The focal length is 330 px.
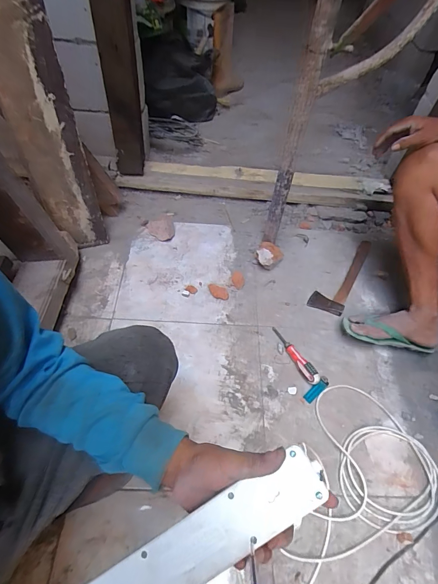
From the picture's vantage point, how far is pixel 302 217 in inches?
46.80

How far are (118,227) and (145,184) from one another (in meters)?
0.194

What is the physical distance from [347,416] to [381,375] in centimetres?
15.6

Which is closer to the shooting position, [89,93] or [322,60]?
[322,60]

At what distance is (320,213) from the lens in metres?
1.205

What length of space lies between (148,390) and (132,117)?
0.886m

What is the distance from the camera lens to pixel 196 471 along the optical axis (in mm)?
334

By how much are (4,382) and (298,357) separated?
64.7 centimetres

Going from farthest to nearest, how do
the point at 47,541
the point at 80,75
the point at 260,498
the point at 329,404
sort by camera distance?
the point at 80,75 > the point at 329,404 > the point at 47,541 > the point at 260,498

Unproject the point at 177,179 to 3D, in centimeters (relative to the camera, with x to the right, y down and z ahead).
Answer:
(-14.8, -39.9, 118.9)

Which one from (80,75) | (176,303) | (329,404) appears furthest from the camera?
(80,75)

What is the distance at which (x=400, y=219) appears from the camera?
33.22 inches

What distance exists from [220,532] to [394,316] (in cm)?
73.5

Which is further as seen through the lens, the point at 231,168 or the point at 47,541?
the point at 231,168

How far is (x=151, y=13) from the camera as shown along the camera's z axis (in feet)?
4.255

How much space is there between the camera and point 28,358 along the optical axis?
14.89 inches

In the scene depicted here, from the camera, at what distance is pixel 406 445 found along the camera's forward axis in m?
0.759

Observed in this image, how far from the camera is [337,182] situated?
3.983ft

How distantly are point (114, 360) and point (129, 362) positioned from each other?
20mm

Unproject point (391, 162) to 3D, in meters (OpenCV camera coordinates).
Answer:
(0.699, -0.524, 1.356)

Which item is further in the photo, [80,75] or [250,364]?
[80,75]

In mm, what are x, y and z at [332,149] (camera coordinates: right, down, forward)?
(509, -639, 1503)

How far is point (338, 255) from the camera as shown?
3.565 ft
